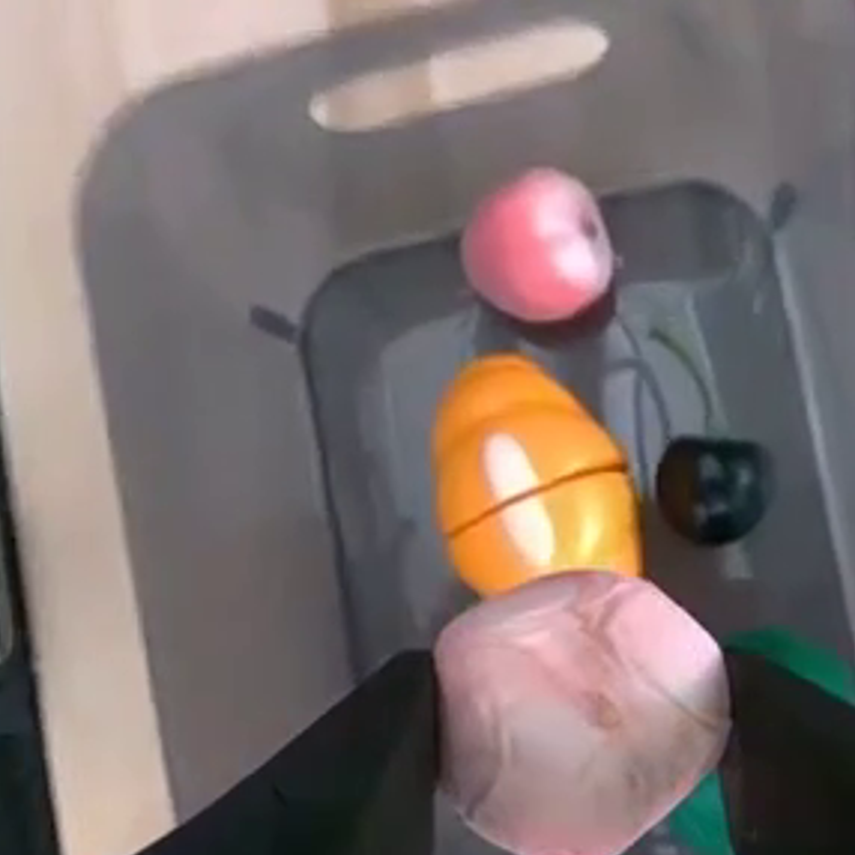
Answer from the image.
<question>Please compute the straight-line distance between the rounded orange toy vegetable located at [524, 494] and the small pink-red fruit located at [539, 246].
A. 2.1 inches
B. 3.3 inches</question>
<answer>A. 2.1 inches</answer>
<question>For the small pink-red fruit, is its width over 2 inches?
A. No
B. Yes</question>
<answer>A. No</answer>
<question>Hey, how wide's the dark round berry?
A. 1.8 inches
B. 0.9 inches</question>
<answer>B. 0.9 inches</answer>
